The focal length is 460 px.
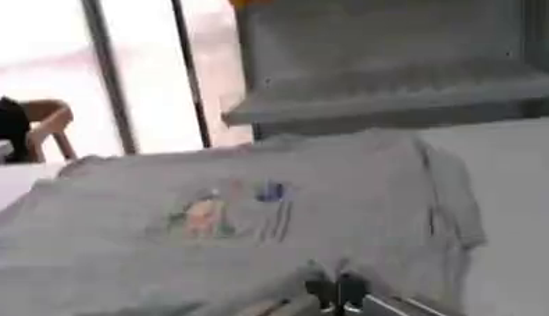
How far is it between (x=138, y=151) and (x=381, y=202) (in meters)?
1.84

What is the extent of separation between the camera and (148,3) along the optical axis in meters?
1.91

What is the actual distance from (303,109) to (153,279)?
0.89 metres

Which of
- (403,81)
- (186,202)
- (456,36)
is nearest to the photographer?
(186,202)

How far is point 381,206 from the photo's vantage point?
448 millimetres

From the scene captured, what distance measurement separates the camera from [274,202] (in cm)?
50.8

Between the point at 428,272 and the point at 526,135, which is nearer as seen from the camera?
the point at 428,272

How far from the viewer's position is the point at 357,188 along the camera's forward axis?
501mm

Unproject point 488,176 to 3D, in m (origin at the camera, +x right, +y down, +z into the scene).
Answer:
(0.232, 0.019, 0.478)

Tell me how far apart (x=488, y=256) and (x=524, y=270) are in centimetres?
3.0

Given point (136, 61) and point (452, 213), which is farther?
point (136, 61)

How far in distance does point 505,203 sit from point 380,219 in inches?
4.70

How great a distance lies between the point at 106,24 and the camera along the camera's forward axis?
198.8 centimetres

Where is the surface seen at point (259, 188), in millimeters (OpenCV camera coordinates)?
(-17, 37, 553)

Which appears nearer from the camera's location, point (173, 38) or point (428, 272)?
point (428, 272)

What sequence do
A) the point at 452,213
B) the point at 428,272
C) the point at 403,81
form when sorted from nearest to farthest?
the point at 428,272 < the point at 452,213 < the point at 403,81

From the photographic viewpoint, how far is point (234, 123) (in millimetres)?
1305

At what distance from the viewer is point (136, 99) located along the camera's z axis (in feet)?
6.77

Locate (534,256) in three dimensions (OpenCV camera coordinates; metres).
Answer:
(0.197, 0.074, 0.325)

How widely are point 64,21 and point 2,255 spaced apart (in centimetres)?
176.9

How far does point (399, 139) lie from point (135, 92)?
1.63 m

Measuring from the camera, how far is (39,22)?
2.07 meters

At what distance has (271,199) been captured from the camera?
51.8 cm
